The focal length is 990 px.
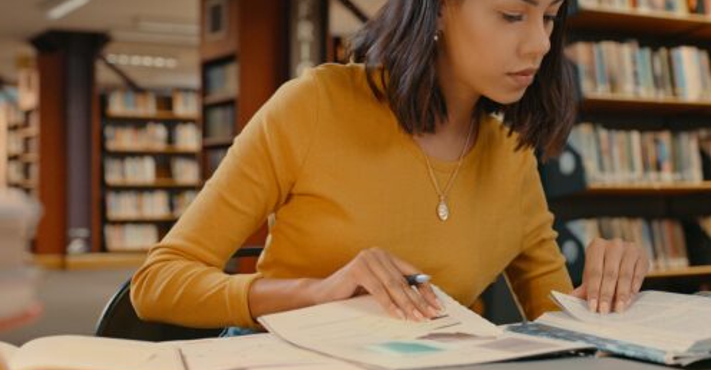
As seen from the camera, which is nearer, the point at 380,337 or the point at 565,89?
the point at 380,337

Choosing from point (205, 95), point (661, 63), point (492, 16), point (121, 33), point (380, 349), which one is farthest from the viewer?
point (121, 33)

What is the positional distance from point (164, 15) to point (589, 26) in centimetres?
568

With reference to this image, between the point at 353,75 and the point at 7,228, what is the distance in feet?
3.85

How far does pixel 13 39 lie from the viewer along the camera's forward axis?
433 inches

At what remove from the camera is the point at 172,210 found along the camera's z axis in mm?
11280

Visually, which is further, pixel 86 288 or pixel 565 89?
pixel 86 288

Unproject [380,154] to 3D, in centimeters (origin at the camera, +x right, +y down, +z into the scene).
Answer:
(4, -5, 160)

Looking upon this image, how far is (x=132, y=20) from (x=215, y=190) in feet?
28.4

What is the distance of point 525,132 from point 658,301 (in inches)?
19.9

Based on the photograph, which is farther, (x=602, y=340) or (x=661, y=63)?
(x=661, y=63)

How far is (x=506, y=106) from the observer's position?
5.73 feet

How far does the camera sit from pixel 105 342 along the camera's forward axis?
1.03 meters

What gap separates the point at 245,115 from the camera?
6772 millimetres

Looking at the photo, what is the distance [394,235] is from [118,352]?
670 mm

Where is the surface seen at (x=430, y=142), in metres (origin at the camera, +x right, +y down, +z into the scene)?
(0.13, -0.07, 1.65)

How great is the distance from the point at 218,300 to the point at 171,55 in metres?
11.2

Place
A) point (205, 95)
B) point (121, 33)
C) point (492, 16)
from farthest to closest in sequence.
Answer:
point (121, 33)
point (205, 95)
point (492, 16)

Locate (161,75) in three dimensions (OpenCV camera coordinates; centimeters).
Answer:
(-281, -159, 1432)

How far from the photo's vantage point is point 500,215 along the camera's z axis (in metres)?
1.67

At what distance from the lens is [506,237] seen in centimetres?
167

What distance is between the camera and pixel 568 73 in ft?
5.92

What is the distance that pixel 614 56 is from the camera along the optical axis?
4612 millimetres
